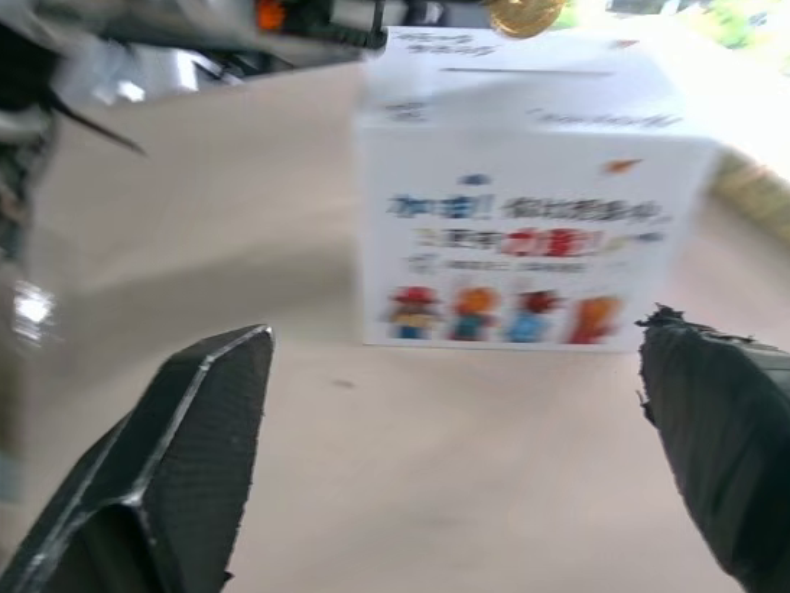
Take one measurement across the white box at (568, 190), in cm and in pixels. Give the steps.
Actual size ≈ 16.8 cm
Endpoints: (364, 186), (700, 194)
Size in the image = sqrt((700 - 364)^2 + (194 - 186)^2) = 336 px
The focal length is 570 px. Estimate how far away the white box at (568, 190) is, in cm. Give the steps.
Distance from the camera = focal length * actual size / size in the image = 570 * 16.8 / 336 = 28.5 cm
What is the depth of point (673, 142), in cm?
26.7
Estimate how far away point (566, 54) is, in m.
0.32
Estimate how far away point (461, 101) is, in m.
0.28
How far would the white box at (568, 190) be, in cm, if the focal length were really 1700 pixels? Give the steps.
Distance from the camera = focal length * actual size / size in the image = 1700 * 16.8 / 336 = 85.0 cm
